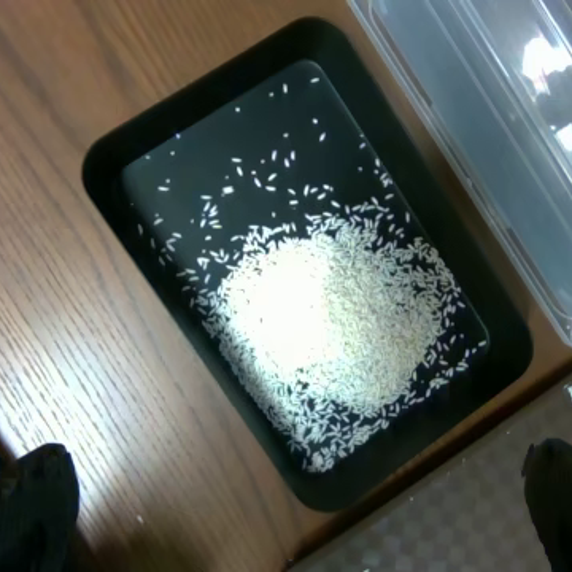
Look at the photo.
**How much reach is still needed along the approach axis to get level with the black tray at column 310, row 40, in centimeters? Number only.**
31.2

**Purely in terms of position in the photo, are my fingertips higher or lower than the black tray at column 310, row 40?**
lower

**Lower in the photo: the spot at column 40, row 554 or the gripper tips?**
the spot at column 40, row 554

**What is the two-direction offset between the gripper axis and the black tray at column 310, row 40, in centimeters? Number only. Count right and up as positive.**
[0.8, 6.9]

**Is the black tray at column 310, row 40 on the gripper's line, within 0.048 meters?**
nope

